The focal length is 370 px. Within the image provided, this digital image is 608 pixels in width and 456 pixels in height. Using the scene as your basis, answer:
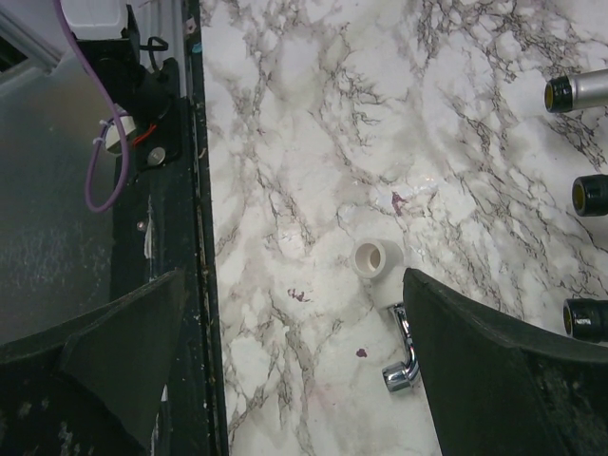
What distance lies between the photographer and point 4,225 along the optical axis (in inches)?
23.15

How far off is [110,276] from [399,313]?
1.178 ft

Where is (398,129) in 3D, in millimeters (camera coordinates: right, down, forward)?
(98, -108, 399)

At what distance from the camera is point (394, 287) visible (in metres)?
0.299

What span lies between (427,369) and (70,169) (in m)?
0.631

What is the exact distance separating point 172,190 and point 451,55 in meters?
0.371

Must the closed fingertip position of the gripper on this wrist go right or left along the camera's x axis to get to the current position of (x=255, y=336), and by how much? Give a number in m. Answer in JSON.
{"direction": "left", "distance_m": 0.046}

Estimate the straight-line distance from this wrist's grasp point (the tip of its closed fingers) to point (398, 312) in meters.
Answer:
0.182

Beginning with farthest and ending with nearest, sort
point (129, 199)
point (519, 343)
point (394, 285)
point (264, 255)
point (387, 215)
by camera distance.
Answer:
1. point (129, 199)
2. point (264, 255)
3. point (387, 215)
4. point (394, 285)
5. point (519, 343)

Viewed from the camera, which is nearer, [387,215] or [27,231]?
[387,215]

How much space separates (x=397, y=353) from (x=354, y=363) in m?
0.038

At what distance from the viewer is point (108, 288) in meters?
0.457

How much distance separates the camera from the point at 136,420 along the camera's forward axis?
0.349ft

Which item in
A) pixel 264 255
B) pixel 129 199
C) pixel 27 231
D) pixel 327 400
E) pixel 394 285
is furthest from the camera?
pixel 27 231

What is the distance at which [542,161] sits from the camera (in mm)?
333

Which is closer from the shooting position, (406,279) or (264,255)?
(406,279)

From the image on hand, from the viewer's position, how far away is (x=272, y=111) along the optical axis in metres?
0.474

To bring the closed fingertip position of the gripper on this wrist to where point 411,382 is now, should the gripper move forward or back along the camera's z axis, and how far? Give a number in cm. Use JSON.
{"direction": "forward", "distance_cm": 14.1}

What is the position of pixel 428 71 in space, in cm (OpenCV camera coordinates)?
(13.6, -17.7, 41.3)

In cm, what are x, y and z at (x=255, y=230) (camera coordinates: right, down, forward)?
(-5.8, 0.0, 41.6)

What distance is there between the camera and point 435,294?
0.364ft

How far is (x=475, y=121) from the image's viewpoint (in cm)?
37.1

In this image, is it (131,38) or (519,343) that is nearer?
(519,343)

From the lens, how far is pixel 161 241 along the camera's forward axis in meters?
0.455

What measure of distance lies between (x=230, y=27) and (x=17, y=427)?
62.2 cm

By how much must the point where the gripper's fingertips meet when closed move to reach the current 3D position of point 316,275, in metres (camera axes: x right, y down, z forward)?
(0.016, 0.024, 0.221)

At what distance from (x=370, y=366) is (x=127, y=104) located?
0.445m
